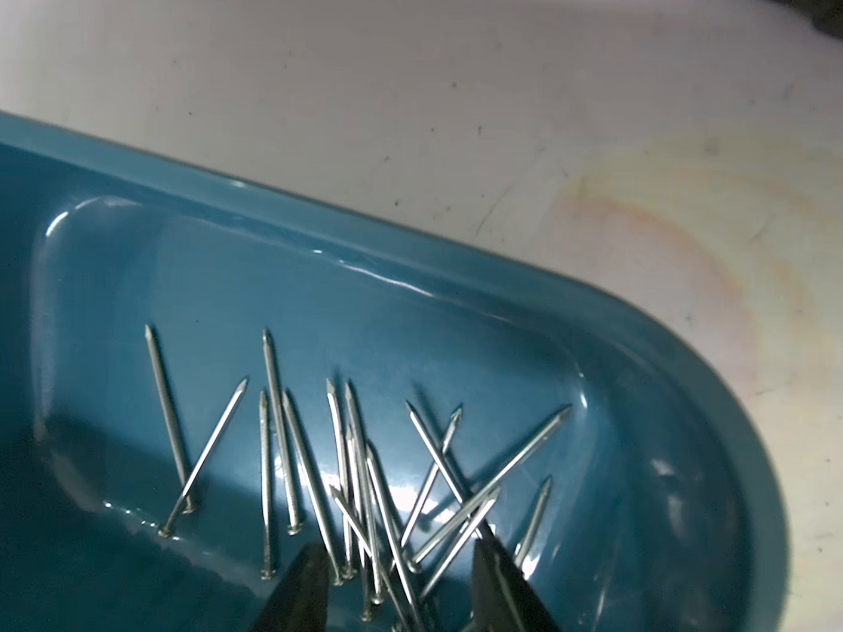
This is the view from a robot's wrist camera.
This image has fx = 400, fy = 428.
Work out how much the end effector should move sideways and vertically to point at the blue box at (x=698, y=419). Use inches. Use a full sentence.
The alignment correction needed for the blue box at (x=698, y=419) in the gripper's own frame is 1.8 inches right and 1.9 inches up.
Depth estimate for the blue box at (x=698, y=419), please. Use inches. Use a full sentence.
The distance from the camera to the blue box at (x=698, y=419) is 2.5 inches.
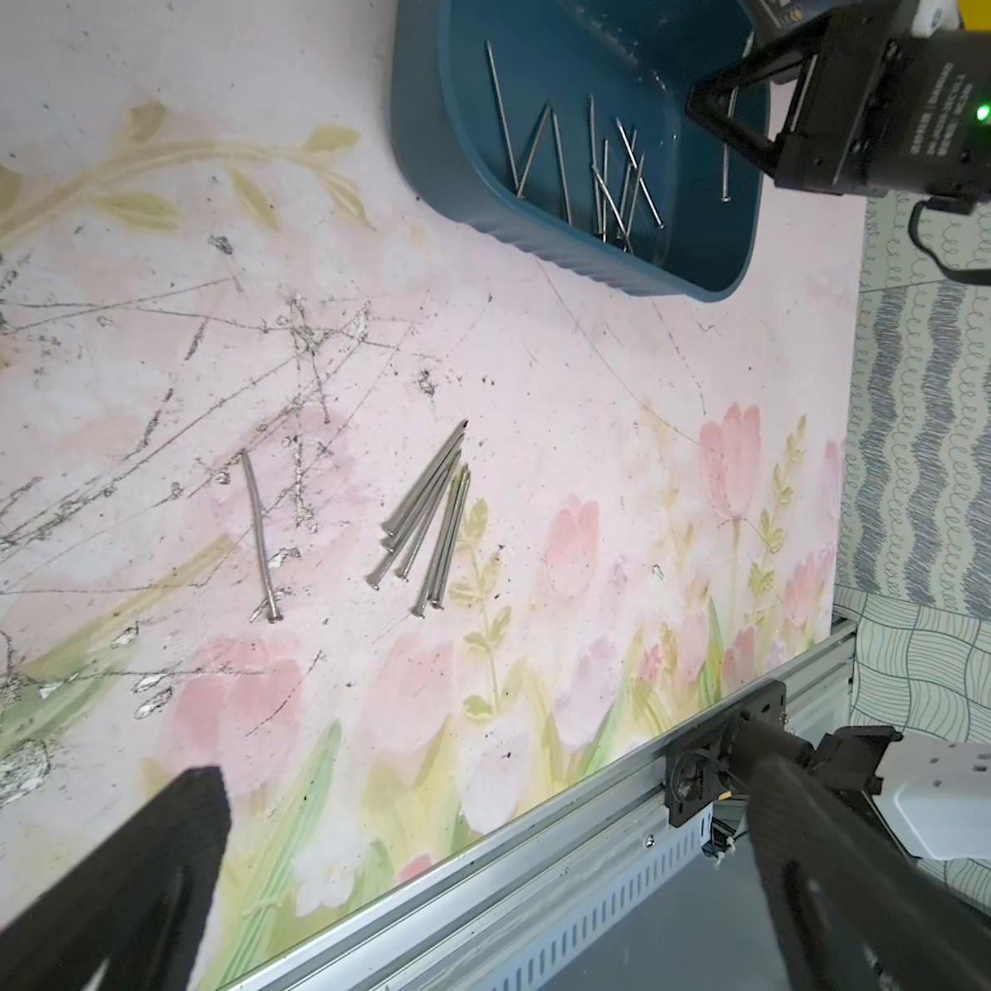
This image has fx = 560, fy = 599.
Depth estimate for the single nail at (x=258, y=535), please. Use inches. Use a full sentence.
The distance from the camera to the single nail at (x=258, y=535) is 9.8 inches.
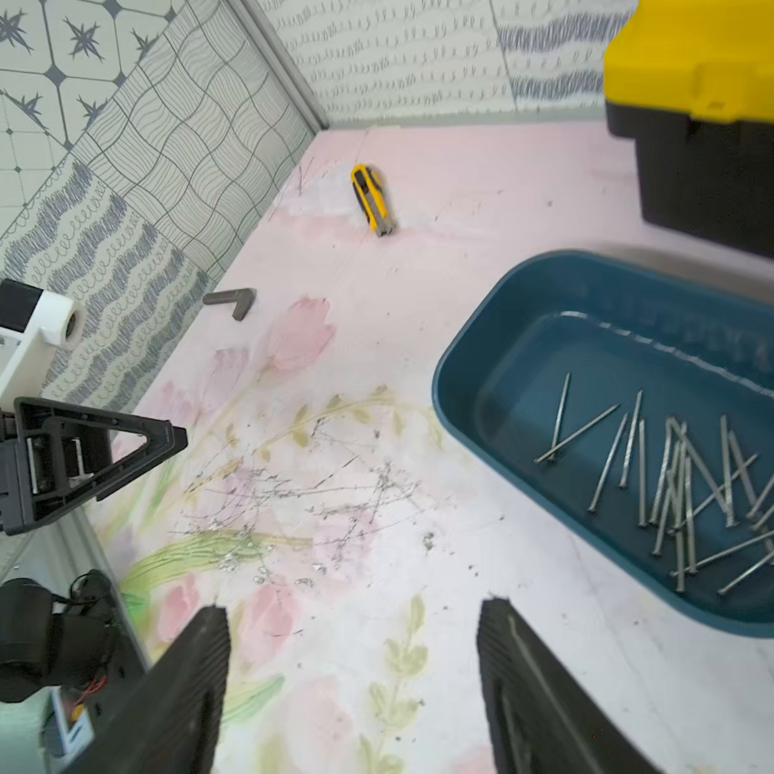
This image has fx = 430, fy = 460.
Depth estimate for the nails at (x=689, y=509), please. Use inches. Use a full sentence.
The distance from the camera to the nails at (x=689, y=509) is 10.9 inches.
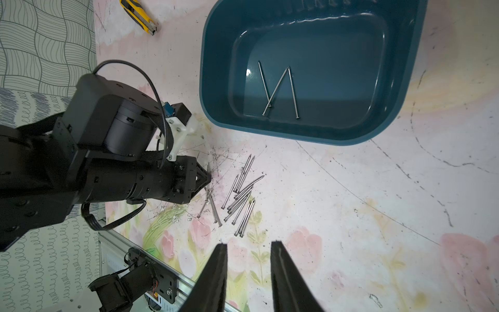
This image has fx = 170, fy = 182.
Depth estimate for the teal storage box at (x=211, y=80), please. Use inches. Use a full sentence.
The distance from the camera to the teal storage box at (x=211, y=80) is 10.8 inches.
